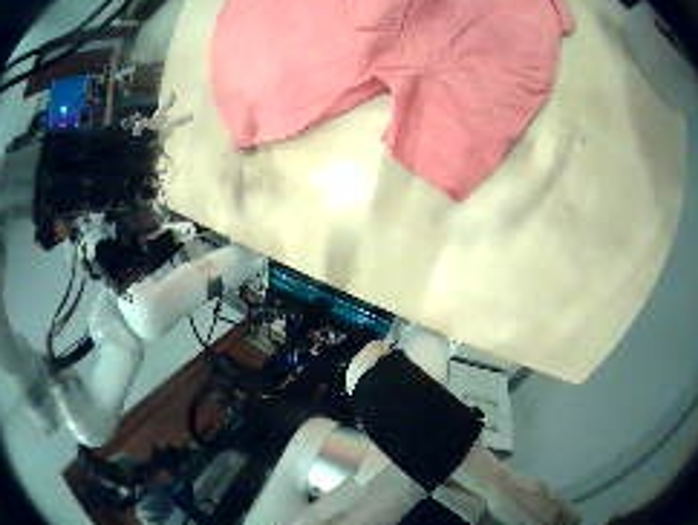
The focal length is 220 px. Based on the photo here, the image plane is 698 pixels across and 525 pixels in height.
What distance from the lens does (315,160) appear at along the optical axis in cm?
31.5

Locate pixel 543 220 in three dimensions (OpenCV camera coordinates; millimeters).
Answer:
(250, -54, 216)

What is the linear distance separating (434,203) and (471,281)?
4.92 inches

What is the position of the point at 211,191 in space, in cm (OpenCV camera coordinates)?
(-32.1, -16.6, 44.3)

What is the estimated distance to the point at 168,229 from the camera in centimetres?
22.7

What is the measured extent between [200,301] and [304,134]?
364 millimetres

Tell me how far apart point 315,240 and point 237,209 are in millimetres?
201

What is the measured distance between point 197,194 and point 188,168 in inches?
2.98

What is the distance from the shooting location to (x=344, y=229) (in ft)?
1.12

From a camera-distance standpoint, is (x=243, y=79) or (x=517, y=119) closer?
(x=517, y=119)

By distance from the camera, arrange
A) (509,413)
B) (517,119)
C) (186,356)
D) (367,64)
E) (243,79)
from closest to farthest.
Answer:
(517,119) → (367,64) → (243,79) → (509,413) → (186,356)

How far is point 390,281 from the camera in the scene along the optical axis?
344 mm

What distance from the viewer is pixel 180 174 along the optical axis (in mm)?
476

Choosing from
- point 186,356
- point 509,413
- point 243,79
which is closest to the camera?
point 243,79

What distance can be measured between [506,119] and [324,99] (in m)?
0.24

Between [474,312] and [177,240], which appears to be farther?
[474,312]

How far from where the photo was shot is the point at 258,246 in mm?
443

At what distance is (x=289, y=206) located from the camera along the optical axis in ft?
1.21

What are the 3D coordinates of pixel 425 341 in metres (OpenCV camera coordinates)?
(0.125, 0.130, 0.332)

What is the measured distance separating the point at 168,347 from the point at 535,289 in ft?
6.53

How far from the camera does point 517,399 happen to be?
864 mm

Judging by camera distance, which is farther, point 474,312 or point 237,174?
point 237,174

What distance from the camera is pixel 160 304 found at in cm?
29.7
